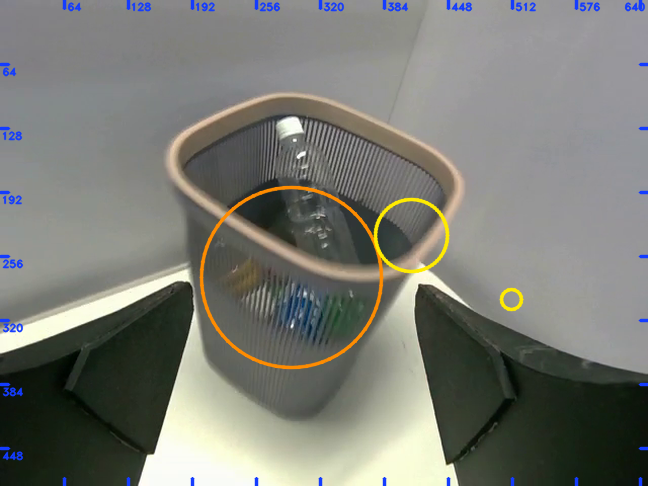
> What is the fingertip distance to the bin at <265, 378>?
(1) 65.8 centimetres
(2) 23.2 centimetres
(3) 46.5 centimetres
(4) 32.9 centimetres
4
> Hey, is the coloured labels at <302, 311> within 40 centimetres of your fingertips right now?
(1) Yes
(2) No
1
